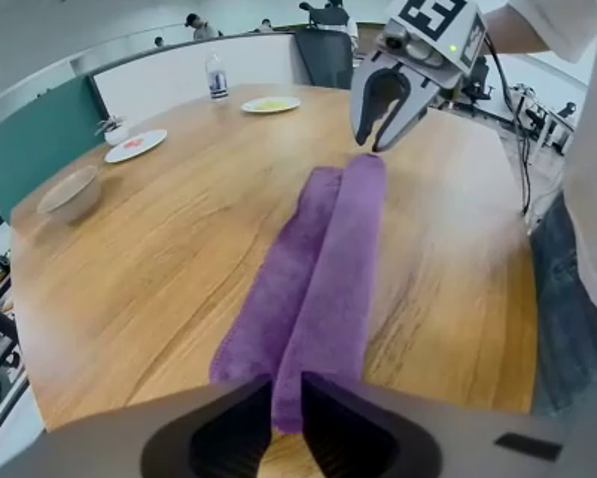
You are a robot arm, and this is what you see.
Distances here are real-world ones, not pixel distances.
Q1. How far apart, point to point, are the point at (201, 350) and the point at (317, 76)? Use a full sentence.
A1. The point at (201, 350) and the point at (317, 76) sit about 1.547 metres from each other.

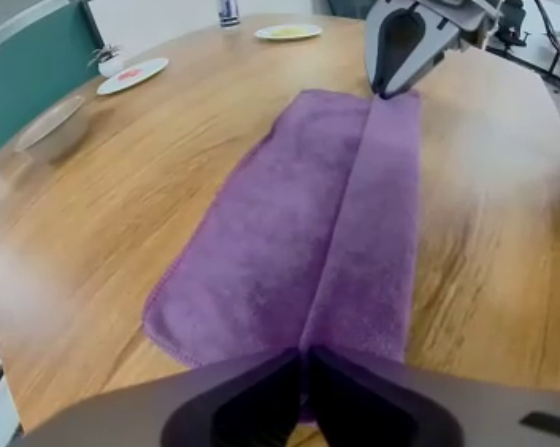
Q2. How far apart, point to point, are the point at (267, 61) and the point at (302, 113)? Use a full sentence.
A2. The point at (267, 61) and the point at (302, 113) sit about 0.209 metres from each other.

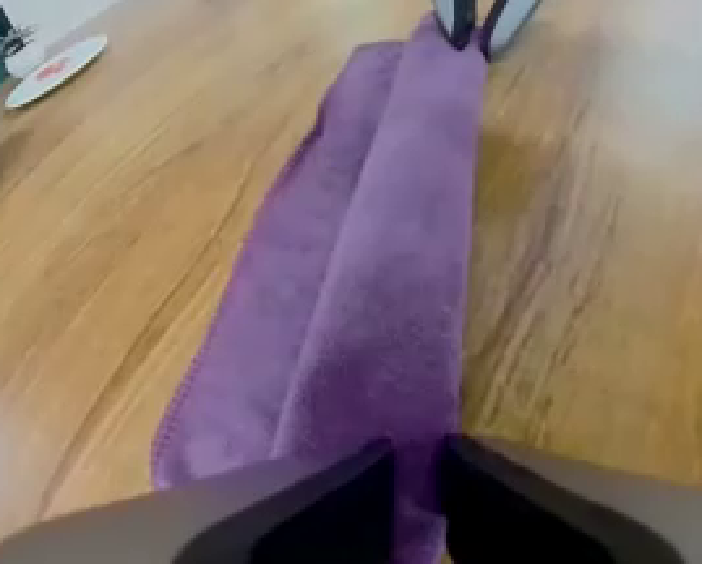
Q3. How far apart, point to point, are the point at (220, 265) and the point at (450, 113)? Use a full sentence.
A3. The point at (220, 265) and the point at (450, 113) sit about 0.131 metres from each other.

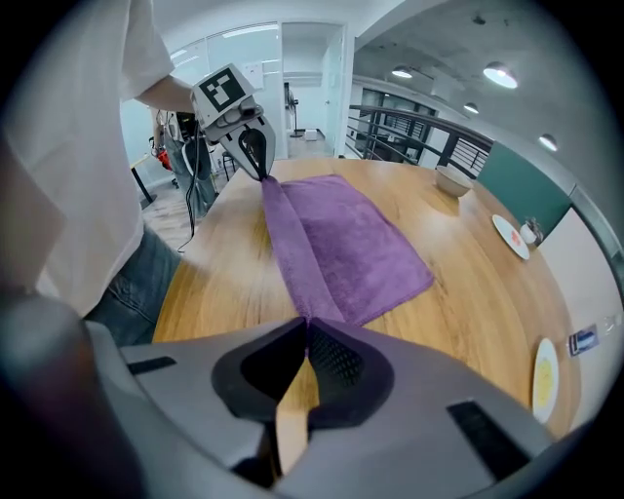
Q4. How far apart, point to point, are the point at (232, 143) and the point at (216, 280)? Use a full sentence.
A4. The point at (232, 143) and the point at (216, 280) sit about 0.219 metres from each other.

